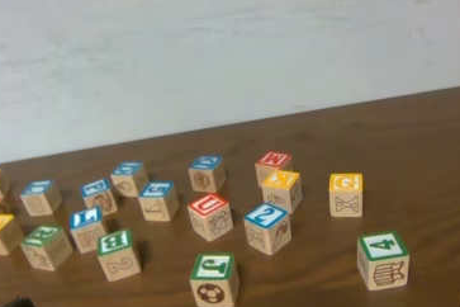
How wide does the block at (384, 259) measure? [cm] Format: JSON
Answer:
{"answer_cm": 3.8}
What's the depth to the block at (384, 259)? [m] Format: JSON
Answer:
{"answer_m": 0.297}
